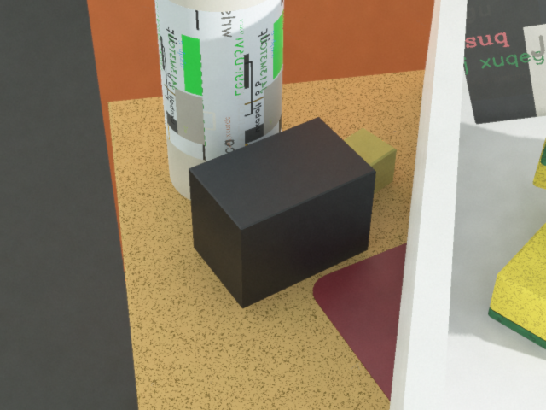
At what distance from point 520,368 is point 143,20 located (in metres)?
0.506

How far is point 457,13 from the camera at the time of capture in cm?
52.3

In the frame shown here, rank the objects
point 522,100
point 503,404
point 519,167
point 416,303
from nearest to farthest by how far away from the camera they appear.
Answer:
1. point 416,303
2. point 503,404
3. point 522,100
4. point 519,167

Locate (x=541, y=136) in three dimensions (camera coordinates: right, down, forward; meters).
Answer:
(0.190, -0.049, 0.713)

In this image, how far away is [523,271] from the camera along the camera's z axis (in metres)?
0.570

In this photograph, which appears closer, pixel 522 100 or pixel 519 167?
pixel 522 100

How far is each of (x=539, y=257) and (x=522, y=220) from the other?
0.249 ft

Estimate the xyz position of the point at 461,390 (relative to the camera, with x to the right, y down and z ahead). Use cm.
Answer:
(10.4, 10.2, 55.4)

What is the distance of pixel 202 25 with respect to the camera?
1.854 feet

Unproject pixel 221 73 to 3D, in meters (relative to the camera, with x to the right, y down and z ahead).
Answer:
(-0.030, -0.077, 0.587)

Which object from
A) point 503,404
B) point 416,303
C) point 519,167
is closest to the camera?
point 416,303

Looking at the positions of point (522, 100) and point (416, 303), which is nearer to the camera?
point (416, 303)

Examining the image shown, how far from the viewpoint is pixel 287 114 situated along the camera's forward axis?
733 mm

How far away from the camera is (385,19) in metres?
0.963

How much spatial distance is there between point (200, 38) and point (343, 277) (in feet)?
0.552

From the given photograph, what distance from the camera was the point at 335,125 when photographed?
72.4cm

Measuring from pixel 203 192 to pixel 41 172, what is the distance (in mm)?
1106

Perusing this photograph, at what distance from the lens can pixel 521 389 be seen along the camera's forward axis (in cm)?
55.5

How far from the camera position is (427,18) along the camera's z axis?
97.1 centimetres

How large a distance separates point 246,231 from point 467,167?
0.201 metres

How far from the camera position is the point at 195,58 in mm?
582

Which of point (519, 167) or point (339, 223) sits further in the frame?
point (519, 167)

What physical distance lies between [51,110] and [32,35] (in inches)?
9.44
